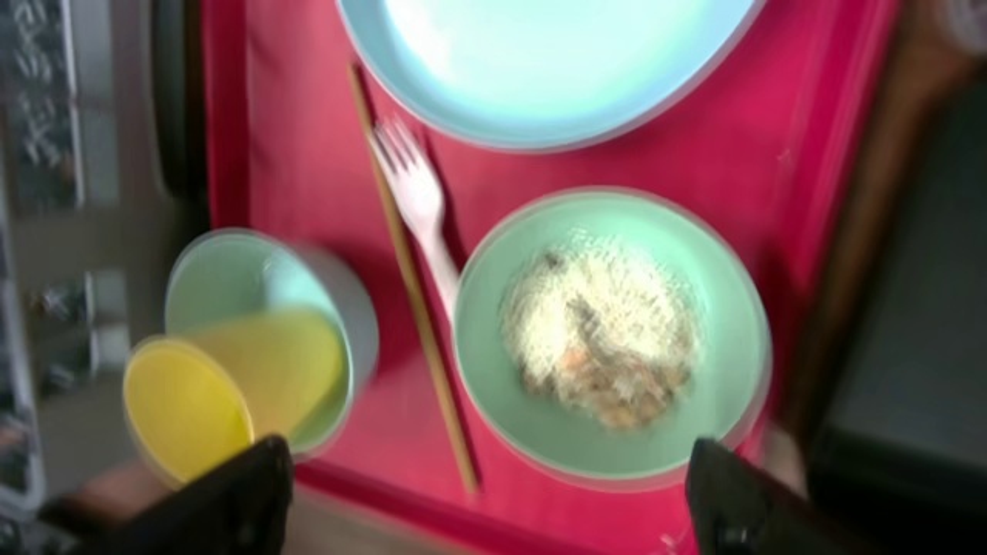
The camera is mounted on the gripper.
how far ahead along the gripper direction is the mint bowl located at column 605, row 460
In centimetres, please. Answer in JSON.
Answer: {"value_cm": 9.4}
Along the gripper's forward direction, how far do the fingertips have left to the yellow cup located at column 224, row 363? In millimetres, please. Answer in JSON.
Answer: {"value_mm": 108}
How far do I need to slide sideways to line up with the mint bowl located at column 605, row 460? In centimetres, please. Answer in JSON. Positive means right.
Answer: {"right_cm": 5.1}
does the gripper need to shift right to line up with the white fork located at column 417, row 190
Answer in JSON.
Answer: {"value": false}
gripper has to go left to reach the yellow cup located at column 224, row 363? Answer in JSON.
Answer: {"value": true}
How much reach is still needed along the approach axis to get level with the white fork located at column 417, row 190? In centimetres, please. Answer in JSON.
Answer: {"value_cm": 17.2}
